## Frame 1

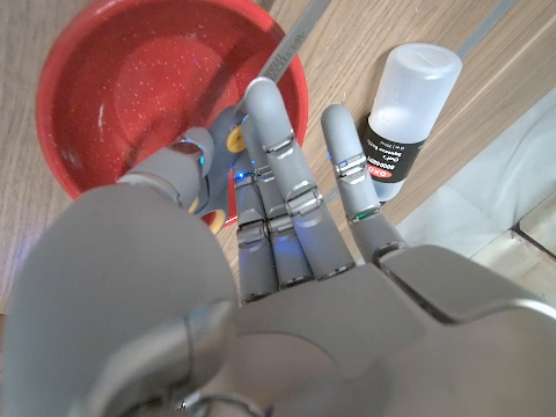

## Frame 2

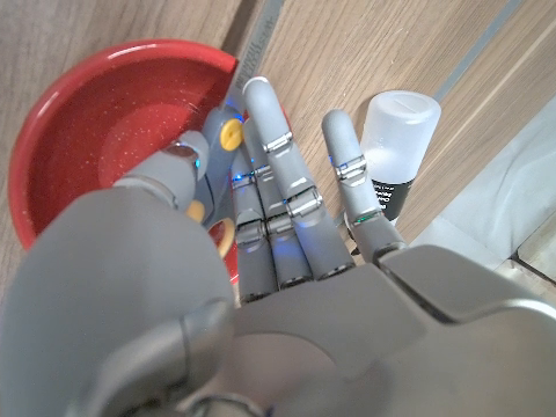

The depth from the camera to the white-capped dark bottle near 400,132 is 23 cm.
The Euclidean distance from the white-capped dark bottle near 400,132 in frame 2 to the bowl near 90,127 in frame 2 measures 23 cm.
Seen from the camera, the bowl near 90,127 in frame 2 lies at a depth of 14 cm.
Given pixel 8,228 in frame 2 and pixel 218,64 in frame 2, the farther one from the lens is pixel 8,228 in frame 2.
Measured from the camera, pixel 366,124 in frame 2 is 26 cm away.
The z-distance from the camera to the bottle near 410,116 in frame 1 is 25 cm.
